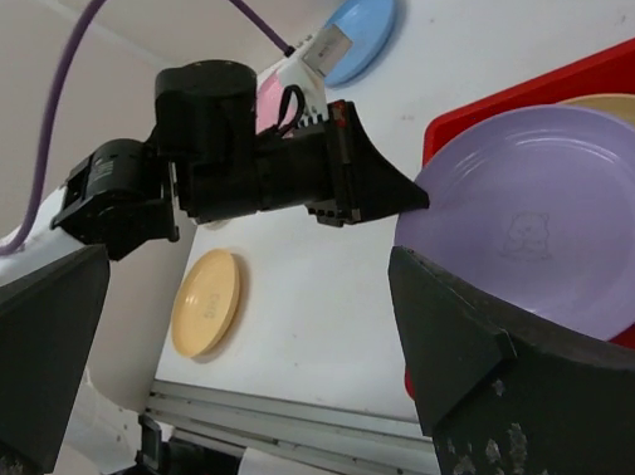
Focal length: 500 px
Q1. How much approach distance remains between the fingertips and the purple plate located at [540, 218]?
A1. 15.9 centimetres.

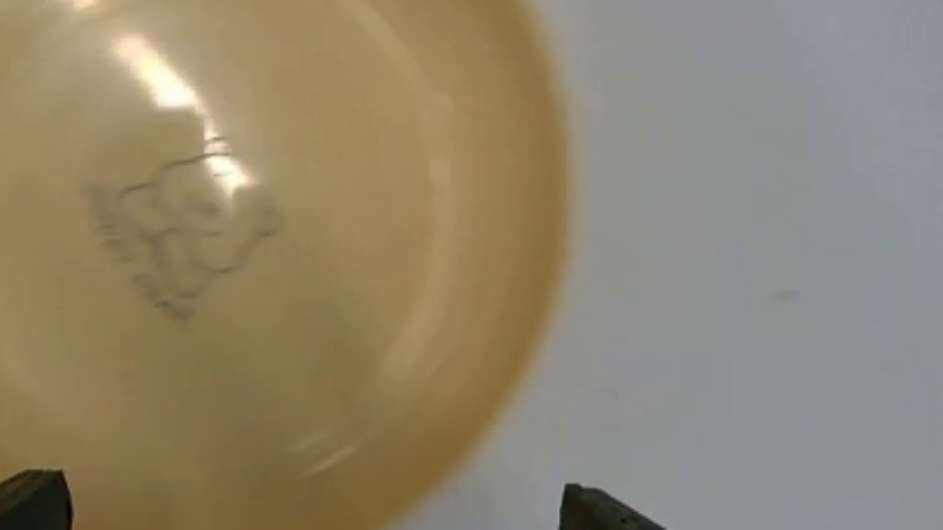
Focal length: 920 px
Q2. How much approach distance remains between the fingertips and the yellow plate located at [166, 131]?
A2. 12.4 centimetres.

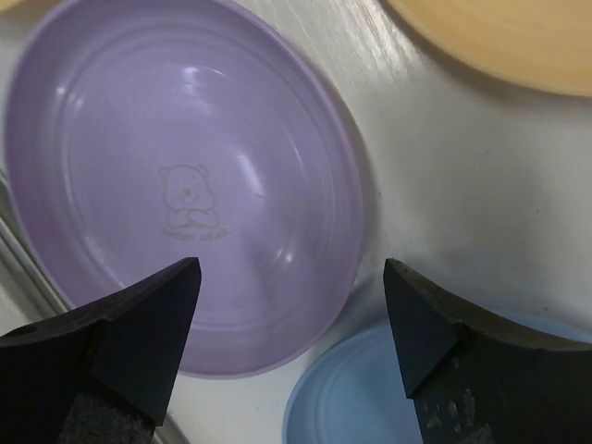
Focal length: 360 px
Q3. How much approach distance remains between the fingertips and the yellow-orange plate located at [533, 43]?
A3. 5.3 centimetres.

